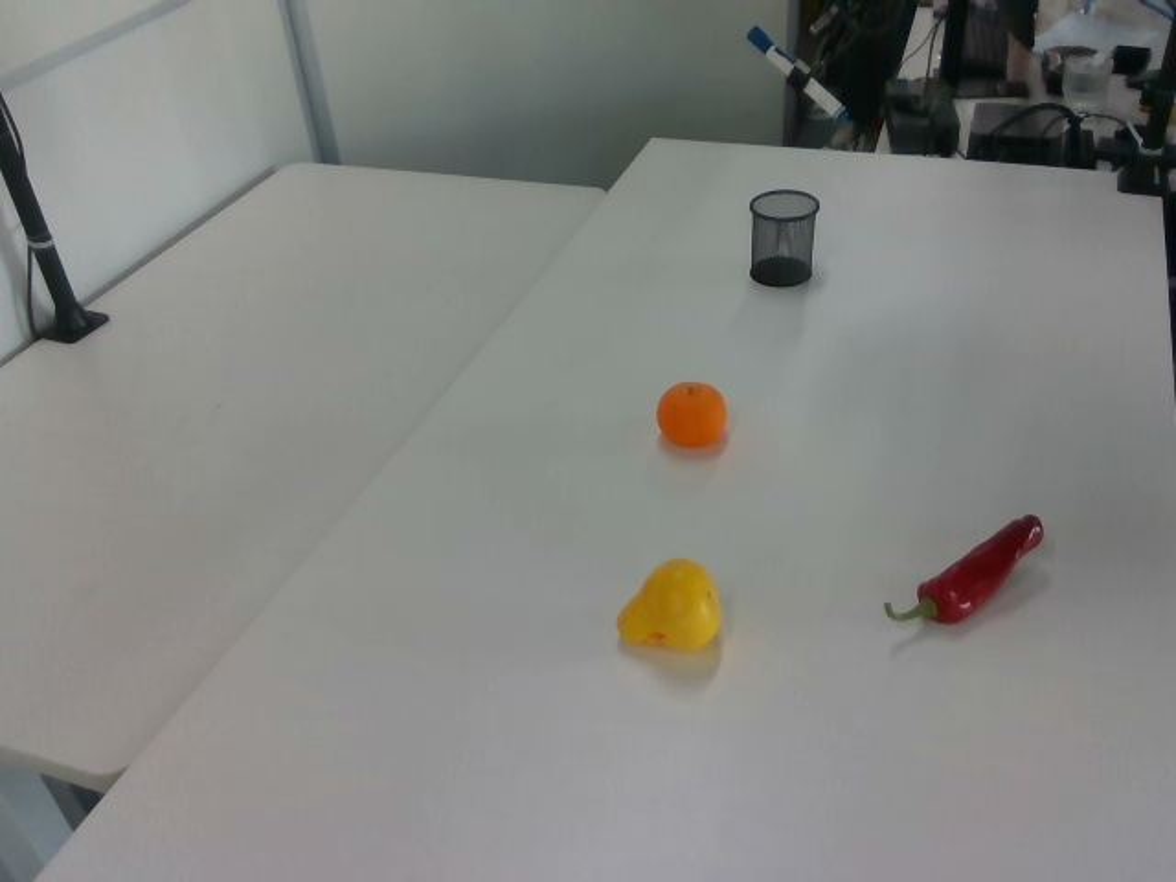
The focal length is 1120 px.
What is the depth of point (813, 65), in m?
1.17
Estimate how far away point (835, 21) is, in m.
1.13
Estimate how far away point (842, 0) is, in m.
1.12
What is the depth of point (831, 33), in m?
1.15
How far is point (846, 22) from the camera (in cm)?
114.8
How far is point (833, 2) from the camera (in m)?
1.13
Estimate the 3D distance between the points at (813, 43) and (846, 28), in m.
0.04
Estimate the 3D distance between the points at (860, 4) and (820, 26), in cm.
4.3
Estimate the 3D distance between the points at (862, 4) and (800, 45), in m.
0.07
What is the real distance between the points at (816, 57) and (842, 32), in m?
0.04
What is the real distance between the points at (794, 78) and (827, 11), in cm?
9.5
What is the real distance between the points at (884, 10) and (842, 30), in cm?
4.9
